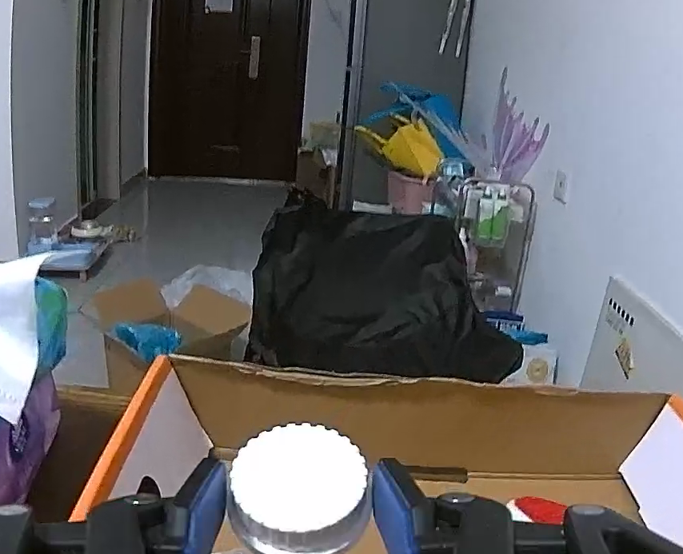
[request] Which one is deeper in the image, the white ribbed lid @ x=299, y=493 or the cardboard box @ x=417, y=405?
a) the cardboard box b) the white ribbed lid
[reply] a) the cardboard box
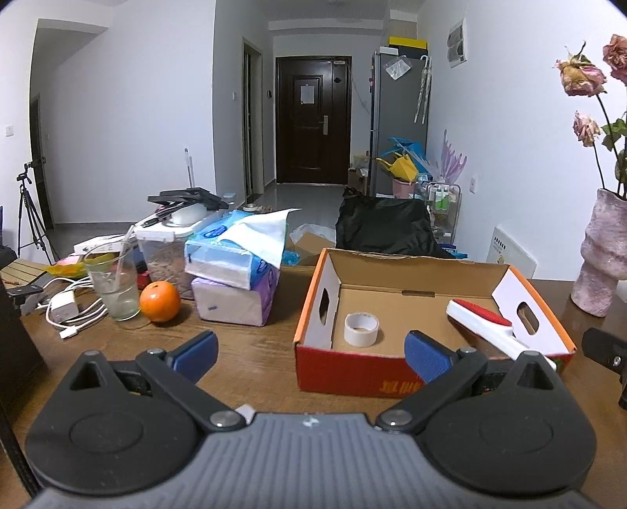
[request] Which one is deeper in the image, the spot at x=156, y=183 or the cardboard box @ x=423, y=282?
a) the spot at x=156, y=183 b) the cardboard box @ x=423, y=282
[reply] a) the spot at x=156, y=183
